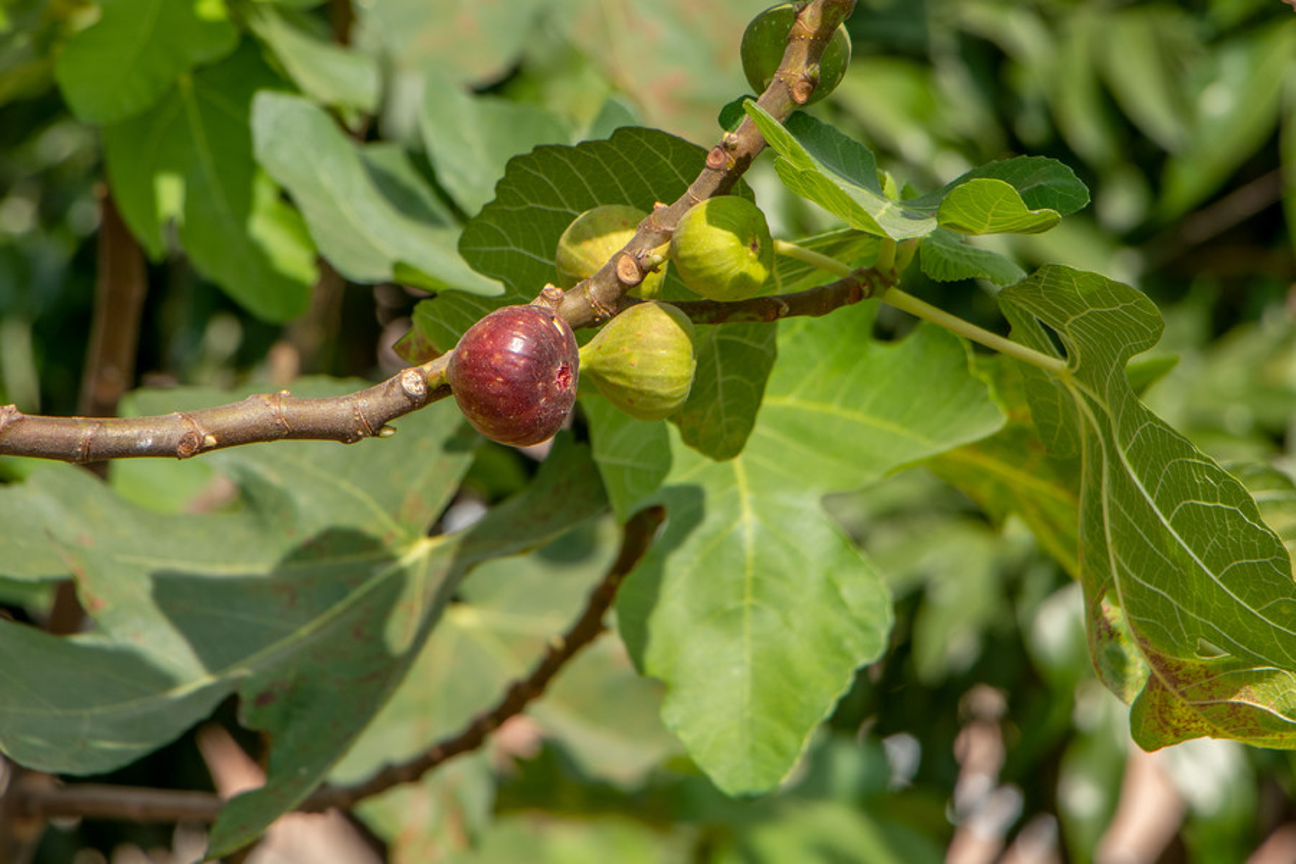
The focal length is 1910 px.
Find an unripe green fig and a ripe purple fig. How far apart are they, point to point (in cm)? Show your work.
Unripe green fig: at (642, 360), depth ≈ 54.9 cm
Ripe purple fig: at (516, 375), depth ≈ 50.9 cm
Gap across the image ≈ 3.4 cm
Depth gap = 54.9 - 50.9 = 4.0 cm
Straight-line distance = √(gap across the image² + depth gap²) = √(3.4² + 4.0²) = 5.2 cm
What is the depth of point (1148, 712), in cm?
63.2
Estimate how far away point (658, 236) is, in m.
0.560
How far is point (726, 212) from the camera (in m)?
0.552
